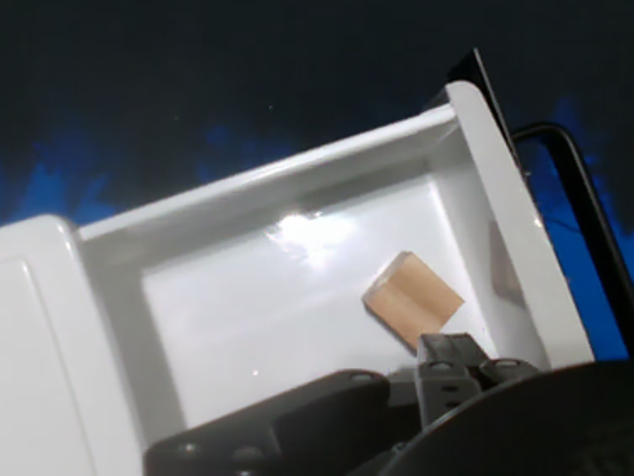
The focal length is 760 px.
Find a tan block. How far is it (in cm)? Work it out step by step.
Location: (411, 298)
Endpoints: (385, 327), (435, 274)
Apparent size = sqrt((435 - 385)^2 + (327 - 274)^2) = 73 px
Actual size: about 3.0 cm
Distance = focal length * actual size / apparent size = 760 * 3.0 / 73 = 31.2 cm
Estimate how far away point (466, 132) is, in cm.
26.6
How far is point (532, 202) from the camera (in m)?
0.265
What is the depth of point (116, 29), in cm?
45.8
